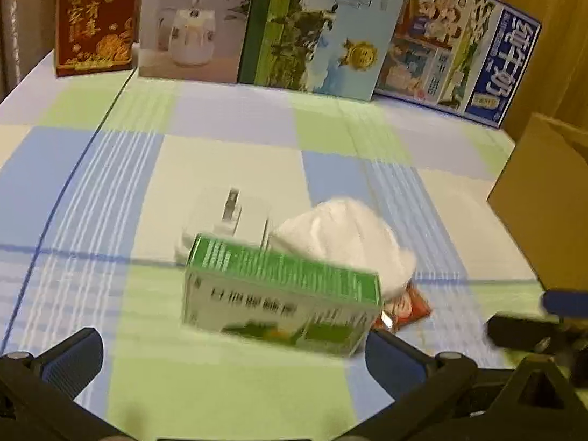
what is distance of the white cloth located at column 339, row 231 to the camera 27 centimetres
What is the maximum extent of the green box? 11 centimetres
